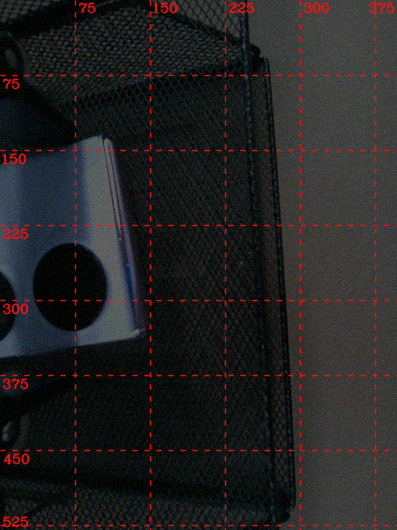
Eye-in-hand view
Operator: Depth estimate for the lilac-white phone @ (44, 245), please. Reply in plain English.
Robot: The estimated depth of the lilac-white phone @ (44, 245) from the camera is 5.5 inches.
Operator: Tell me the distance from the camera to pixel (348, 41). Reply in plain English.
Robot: Pixel (348, 41) lies at roughly 8.0 inches from the camera.
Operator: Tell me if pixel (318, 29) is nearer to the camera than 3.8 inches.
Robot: no
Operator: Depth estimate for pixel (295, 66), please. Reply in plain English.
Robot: Measured from the camera, pixel (295, 66) is 8.3 inches away.
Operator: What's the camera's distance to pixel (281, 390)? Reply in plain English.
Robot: Judging by eye, pixel (281, 390) is 7.7 inches from the camera.
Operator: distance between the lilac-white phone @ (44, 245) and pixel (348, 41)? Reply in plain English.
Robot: Measured point to point, the lilac-white phone @ (44, 245) and pixel (348, 41) are 7.2 inches apart.
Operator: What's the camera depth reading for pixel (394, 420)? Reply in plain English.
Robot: The camera sees pixel (394, 420) at a depth of 7.1 inches.
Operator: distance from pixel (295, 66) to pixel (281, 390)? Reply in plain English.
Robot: distance from pixel (295, 66) to pixel (281, 390) is roughly 6.8 inches
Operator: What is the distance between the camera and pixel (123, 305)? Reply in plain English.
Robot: The estimated depth of pixel (123, 305) from the camera is 5.1 inches.
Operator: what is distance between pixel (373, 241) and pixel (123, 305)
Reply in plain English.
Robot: The distance of pixel (373, 241) from pixel (123, 305) is about 5.1 inches.
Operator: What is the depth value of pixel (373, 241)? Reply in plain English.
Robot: Pixel (373, 241) has a depth from the camera of 7.5 inches.
